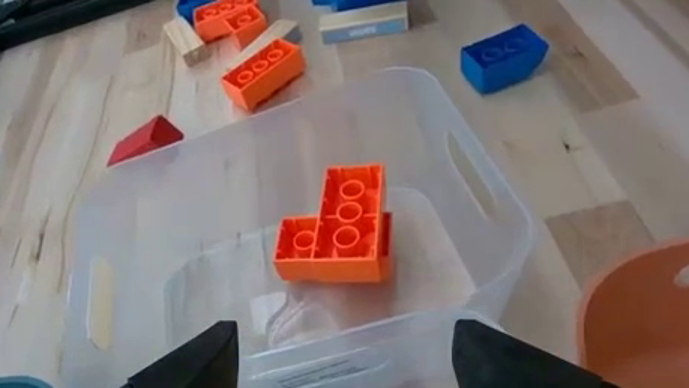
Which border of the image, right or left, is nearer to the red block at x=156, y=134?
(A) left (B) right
A

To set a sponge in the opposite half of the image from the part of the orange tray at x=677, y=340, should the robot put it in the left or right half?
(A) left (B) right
A

